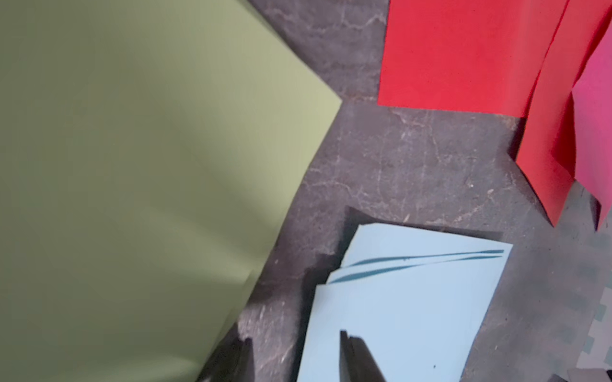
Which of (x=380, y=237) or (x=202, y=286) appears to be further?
(x=380, y=237)

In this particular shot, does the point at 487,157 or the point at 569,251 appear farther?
the point at 569,251

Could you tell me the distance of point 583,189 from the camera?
317 millimetres

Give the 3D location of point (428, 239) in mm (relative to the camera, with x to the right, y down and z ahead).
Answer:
(55, 20, 150)

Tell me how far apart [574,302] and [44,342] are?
1.772ft

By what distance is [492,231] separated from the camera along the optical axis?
20.0 centimetres

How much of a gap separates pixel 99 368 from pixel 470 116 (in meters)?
0.161

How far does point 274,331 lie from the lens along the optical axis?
0.106 meters

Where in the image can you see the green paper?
(27,149)

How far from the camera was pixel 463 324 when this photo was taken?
20.0 cm

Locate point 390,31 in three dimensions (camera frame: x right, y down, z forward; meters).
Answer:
(0.027, -0.049, 0.105)

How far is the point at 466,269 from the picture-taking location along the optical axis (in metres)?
0.182

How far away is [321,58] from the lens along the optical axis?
9.1 cm

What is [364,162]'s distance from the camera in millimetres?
113

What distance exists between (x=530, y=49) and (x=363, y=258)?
0.461 feet

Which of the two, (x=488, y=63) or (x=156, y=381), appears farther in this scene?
(x=488, y=63)

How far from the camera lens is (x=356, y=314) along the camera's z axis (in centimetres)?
12.8

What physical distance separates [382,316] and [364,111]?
83 mm
